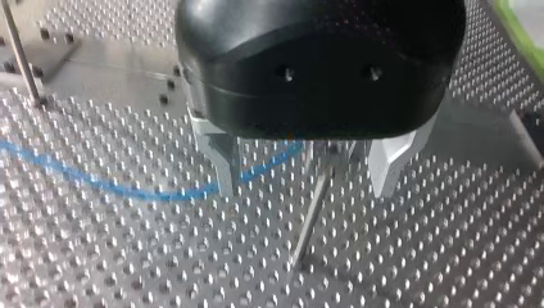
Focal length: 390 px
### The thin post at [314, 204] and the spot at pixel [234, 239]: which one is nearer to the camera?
The thin post at [314, 204]

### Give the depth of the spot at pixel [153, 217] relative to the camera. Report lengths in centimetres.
33.1 centimetres

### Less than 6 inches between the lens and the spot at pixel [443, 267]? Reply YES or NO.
NO

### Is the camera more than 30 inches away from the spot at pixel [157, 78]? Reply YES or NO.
NO

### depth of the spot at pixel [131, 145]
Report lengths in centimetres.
38.5 centimetres

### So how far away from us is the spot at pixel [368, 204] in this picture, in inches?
14.9 inches

